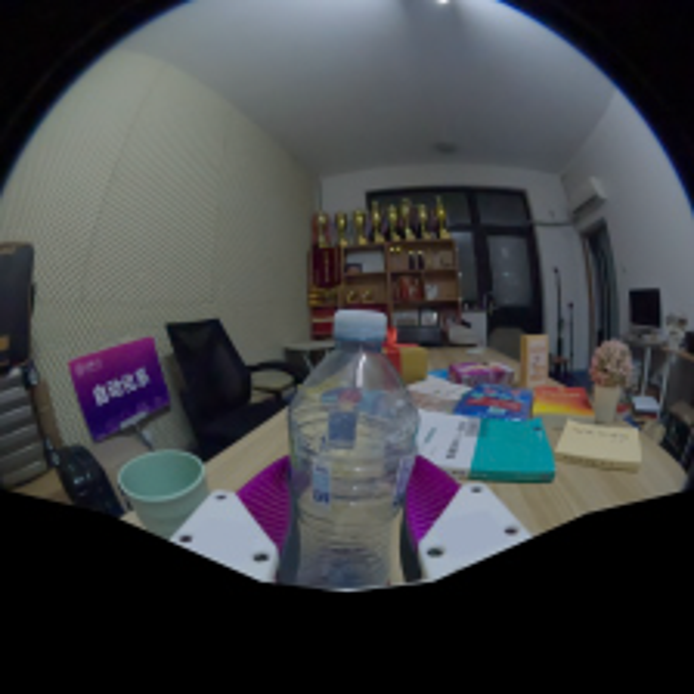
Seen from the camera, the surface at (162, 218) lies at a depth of 47.7 in.
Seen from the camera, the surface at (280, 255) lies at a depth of 105.2 in.
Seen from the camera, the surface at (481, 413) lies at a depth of 19.6 in.
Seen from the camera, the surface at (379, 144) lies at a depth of 101.5 in.
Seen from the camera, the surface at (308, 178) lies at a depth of 121.2 in.
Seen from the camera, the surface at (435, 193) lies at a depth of 122.7 in.
